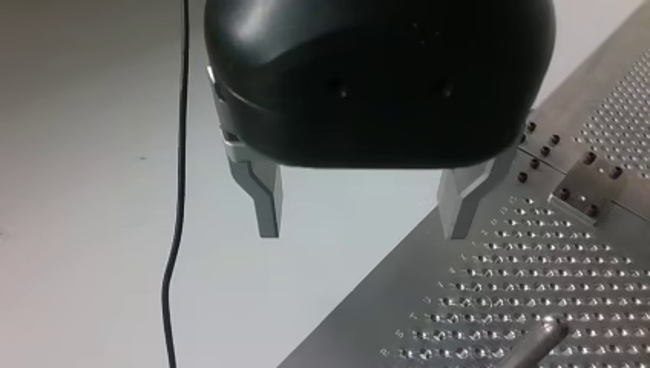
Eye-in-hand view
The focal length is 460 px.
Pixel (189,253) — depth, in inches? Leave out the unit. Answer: 15.1
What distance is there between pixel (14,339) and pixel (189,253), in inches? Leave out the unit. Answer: 5.1
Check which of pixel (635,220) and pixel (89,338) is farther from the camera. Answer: pixel (635,220)
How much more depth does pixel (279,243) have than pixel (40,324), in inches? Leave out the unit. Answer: 2.8
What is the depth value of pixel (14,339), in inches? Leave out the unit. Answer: 12.6
